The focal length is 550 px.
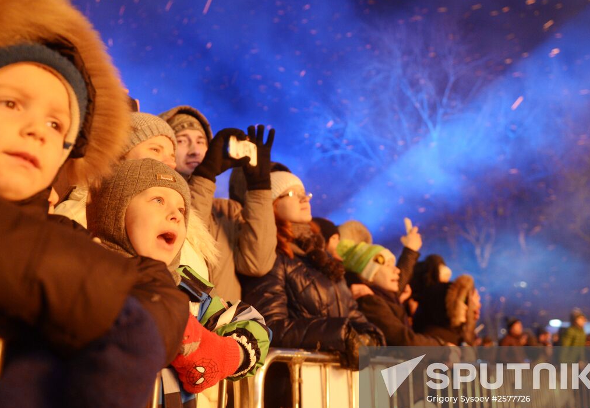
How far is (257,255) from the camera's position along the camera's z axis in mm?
3199

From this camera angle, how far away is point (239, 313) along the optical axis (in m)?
2.18

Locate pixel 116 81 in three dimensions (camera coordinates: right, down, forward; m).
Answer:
(-0.46, -0.32, 1.44)

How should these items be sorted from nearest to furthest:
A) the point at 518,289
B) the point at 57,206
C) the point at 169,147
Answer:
the point at 57,206
the point at 169,147
the point at 518,289

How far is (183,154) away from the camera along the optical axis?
3464mm

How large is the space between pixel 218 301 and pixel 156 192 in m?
0.54

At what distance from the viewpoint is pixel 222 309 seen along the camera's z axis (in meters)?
2.15

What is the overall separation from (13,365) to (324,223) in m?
4.56

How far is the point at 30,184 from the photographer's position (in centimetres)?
110

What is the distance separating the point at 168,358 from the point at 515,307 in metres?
48.4

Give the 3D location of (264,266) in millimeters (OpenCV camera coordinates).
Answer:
(-176, 368, 3258)

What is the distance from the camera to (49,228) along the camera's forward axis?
0.93 m

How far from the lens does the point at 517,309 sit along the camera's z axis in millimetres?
45089

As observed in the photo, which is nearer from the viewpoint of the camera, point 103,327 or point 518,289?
point 103,327

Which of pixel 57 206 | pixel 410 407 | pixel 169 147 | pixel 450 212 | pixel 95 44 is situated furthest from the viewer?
pixel 450 212

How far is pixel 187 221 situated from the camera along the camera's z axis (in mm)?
2016

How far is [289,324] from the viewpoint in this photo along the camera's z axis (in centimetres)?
318

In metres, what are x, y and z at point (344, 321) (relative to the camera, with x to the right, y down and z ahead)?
(0.29, 0.68, 3.17)

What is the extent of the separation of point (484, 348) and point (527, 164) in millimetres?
17880

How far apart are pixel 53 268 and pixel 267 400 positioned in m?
2.34

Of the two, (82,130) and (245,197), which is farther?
(245,197)

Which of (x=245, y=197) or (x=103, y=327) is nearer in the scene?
(x=103, y=327)

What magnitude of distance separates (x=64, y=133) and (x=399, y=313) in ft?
13.1
